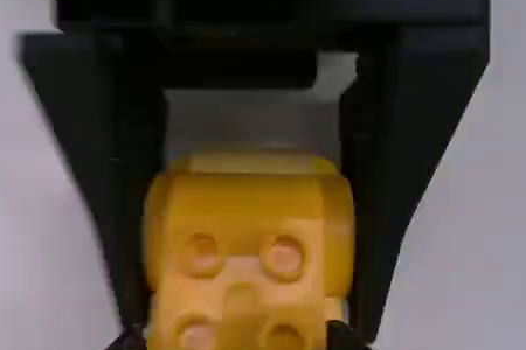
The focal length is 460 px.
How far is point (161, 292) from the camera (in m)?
0.090
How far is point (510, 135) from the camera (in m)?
0.156
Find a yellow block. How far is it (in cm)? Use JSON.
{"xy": [249, 233], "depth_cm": 9.3}
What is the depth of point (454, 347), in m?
0.133
